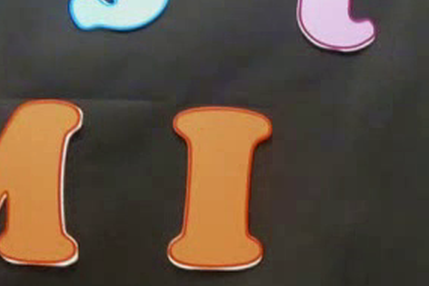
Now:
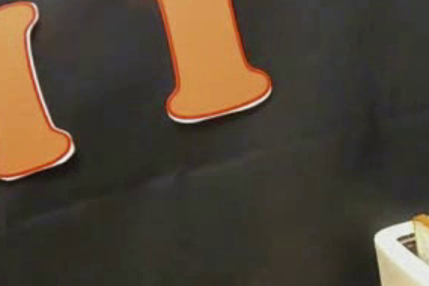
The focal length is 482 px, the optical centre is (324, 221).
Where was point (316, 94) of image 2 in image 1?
[297, 271]
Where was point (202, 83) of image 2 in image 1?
[204, 236]
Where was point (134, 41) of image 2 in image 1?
[158, 177]
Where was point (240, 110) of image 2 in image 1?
[229, 269]
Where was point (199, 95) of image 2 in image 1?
[198, 246]
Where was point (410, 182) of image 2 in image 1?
out of view
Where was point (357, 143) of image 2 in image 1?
out of view
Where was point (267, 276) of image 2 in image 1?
out of view
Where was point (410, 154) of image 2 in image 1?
out of view
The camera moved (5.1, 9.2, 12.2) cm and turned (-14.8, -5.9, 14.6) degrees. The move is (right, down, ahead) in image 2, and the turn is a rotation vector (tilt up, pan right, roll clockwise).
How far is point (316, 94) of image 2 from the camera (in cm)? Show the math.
Match in image 1: (297, 271)
Lens distortion: too large to triangulate
Depth ≈ 72.2 cm
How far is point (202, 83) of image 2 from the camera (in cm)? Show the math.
Match in image 1: (204, 236)
Lens distortion: too large to triangulate
Depth ≈ 68.2 cm
